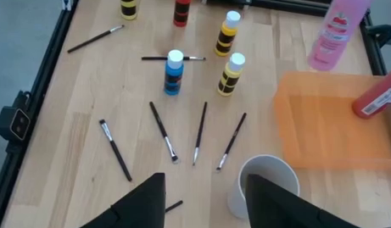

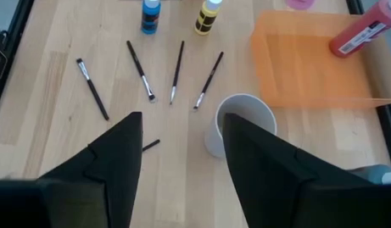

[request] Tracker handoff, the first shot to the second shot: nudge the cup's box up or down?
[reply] up
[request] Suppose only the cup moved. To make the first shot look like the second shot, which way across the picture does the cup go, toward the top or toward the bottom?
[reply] toward the top
